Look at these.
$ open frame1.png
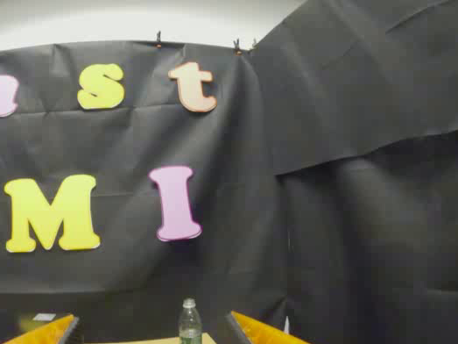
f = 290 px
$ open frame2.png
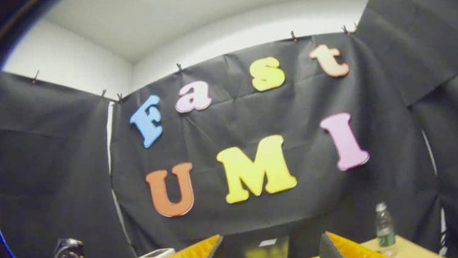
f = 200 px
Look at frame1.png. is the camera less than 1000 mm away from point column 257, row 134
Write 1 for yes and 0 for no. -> 0
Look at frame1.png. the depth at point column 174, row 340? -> 729 mm
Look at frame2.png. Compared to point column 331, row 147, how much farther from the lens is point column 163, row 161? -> 255 mm
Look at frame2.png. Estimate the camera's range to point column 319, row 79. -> 1006 mm
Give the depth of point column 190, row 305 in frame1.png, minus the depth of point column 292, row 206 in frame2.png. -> -155 mm
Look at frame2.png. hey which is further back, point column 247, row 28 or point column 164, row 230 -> point column 247, row 28
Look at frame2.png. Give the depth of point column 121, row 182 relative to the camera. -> 1044 mm
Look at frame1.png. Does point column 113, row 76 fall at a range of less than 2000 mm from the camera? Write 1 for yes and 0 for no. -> 1
